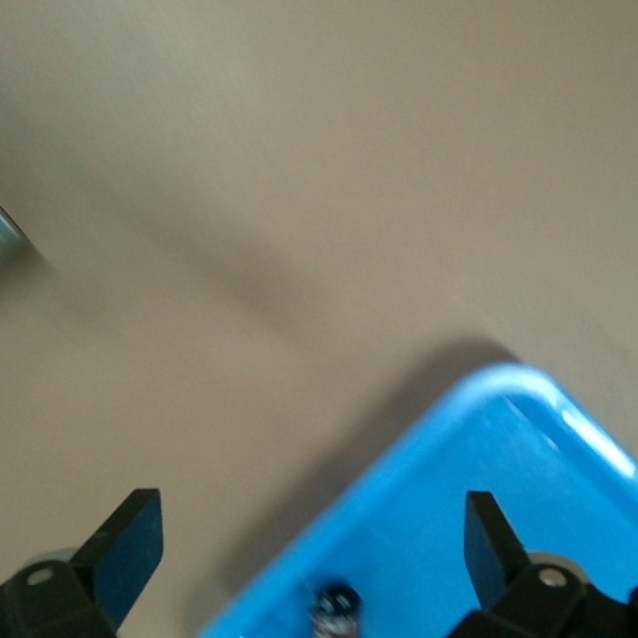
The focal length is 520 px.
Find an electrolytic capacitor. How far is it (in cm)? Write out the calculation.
Position in the image: (334, 612)
Opposite edges: (313, 610), (359, 610)
Apparent span = 359 - 313 = 46 px
True span ≈ 2.6 cm
Distance from the camera = focal length · true span / apparent span = 520 · 2.6 / 46 = 29.4 cm
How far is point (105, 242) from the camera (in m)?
0.269
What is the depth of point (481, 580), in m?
0.131
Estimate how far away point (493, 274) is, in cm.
27.6
